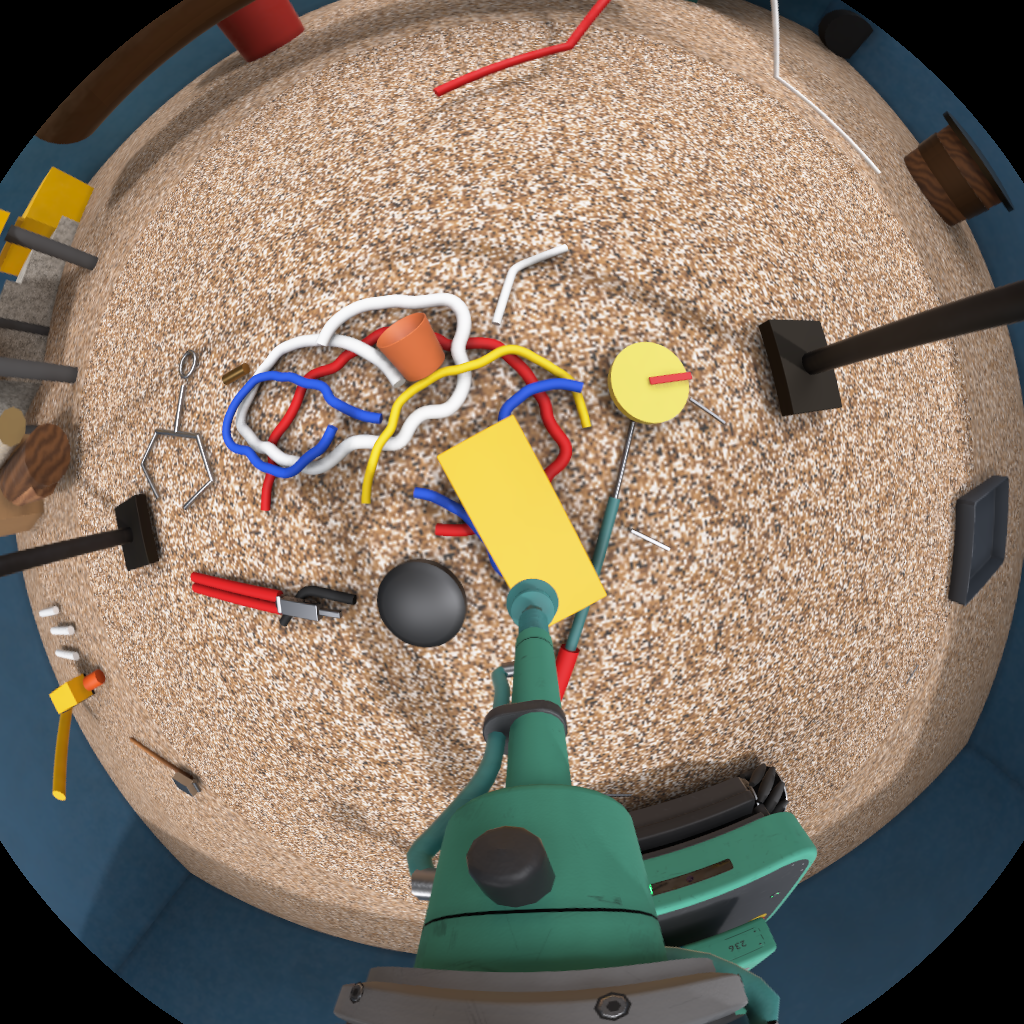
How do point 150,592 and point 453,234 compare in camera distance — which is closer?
point 453,234

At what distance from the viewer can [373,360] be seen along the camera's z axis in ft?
1.361

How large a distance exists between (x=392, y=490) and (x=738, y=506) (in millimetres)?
481

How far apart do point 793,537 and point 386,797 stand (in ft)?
2.849

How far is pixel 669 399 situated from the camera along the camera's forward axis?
1.343ft

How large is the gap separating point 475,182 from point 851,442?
75.3 centimetres

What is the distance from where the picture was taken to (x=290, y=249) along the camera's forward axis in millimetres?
426

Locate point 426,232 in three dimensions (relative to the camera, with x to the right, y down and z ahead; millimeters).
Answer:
(-126, -412, 421)

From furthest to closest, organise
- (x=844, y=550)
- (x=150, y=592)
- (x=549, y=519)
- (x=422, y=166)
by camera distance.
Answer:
(x=150, y=592) > (x=844, y=550) > (x=422, y=166) > (x=549, y=519)

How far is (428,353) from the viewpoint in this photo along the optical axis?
391 mm

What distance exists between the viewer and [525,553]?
0.380 m

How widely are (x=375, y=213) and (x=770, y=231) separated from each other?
0.669m

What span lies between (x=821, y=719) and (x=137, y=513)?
1459 millimetres

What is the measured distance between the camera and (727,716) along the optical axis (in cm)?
49.5

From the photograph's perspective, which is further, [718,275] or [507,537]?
[718,275]

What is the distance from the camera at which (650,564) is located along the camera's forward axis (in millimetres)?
468

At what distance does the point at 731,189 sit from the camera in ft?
1.262

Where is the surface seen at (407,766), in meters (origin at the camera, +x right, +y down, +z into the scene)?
(-0.186, 0.453, 0.526)

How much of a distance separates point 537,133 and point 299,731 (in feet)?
3.827

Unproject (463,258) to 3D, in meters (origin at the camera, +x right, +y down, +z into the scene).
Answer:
(-0.068, -0.355, 0.426)

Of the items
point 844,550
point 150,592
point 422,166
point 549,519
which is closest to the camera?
point 549,519

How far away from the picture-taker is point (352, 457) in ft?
1.524

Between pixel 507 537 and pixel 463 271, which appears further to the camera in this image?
pixel 463 271
